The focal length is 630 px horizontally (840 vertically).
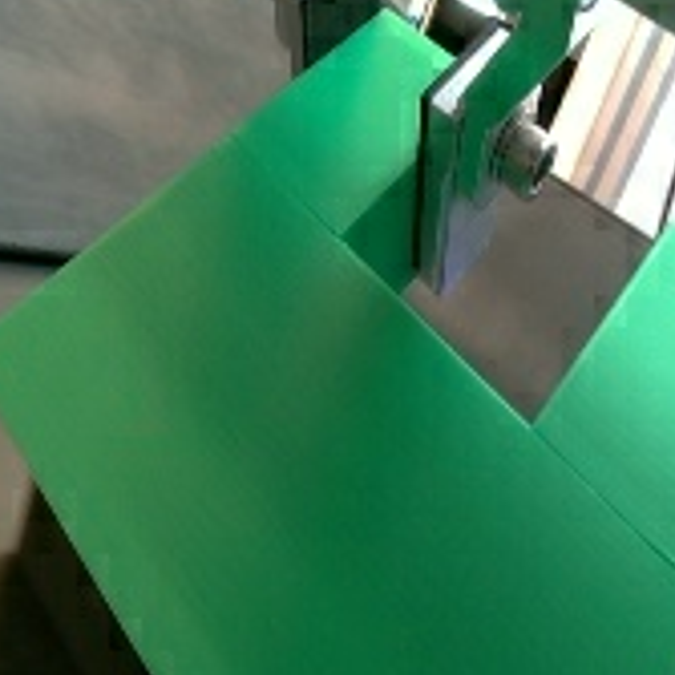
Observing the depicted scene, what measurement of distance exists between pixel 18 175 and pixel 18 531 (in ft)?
0.549

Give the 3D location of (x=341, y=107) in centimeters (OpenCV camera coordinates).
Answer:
(0.1, -3.5, 12.6)

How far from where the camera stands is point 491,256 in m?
0.546

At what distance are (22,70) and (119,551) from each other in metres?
0.292

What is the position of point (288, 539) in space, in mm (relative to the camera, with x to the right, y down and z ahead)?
(-7, 21, 88)

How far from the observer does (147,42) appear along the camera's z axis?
0.400 m

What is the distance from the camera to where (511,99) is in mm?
112

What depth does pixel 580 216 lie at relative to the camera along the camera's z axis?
1.698 ft

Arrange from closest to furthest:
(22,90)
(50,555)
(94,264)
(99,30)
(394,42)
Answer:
1. (94,264)
2. (394,42)
3. (50,555)
4. (22,90)
5. (99,30)

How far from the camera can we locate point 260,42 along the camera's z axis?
1.659 feet

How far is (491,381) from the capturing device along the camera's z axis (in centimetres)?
54.3

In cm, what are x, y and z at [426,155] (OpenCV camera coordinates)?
(1.6, -2.5, 11.5)

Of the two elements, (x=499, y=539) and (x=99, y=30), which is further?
(x=99, y=30)

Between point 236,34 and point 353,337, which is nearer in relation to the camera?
point 353,337

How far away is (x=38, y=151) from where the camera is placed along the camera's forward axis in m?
0.318

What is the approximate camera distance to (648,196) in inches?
23.40

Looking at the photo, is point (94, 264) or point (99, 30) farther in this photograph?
point (99, 30)

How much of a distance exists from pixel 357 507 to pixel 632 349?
4.9 centimetres

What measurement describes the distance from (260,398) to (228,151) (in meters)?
0.041

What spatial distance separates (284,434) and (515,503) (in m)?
0.034

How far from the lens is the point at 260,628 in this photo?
8.3cm

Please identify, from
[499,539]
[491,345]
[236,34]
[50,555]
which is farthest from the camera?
[491,345]

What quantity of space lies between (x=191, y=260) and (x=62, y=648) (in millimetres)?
92
